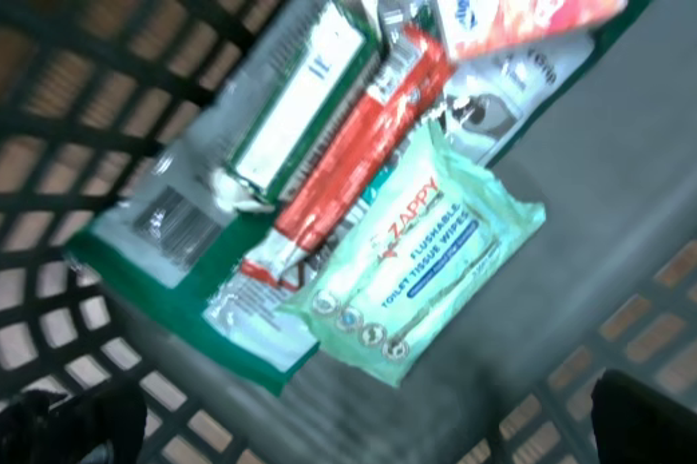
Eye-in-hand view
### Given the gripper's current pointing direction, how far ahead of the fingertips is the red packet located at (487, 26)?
Around 137 millimeters

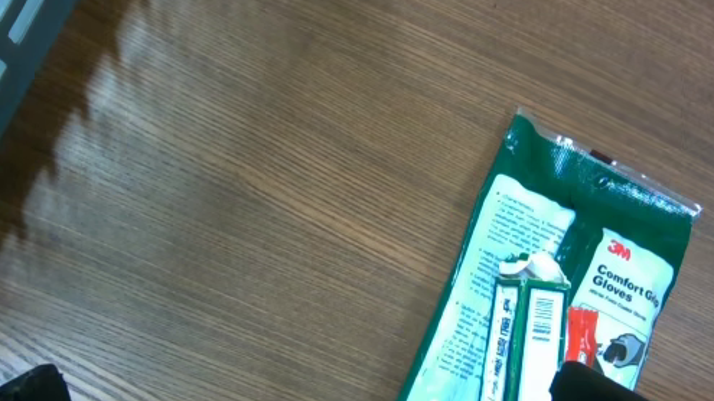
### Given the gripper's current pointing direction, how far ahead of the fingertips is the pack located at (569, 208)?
Around 182 millimeters

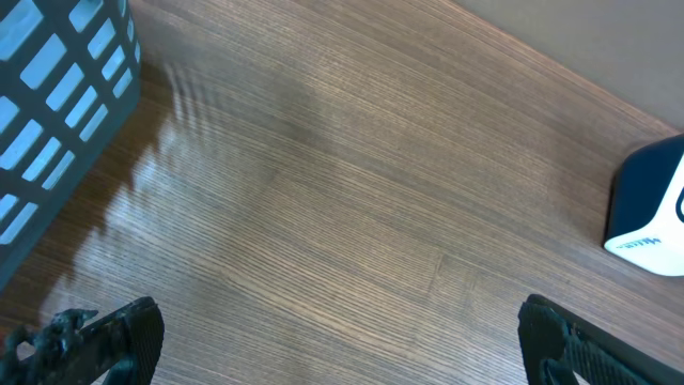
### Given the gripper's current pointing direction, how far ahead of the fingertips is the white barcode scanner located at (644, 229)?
Around 195 millimeters

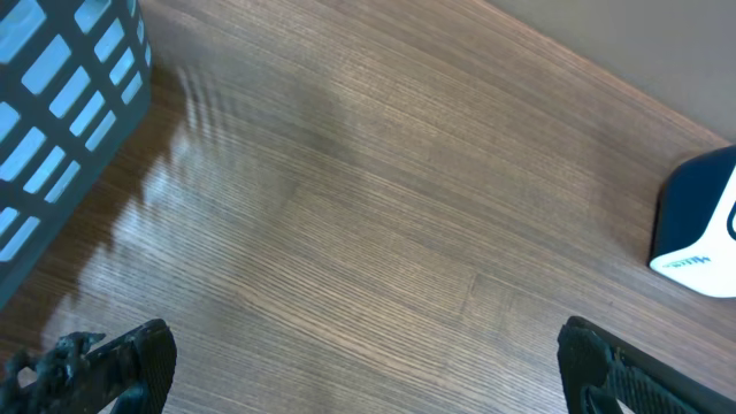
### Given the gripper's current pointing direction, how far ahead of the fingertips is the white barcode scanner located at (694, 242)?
Around 197 millimeters

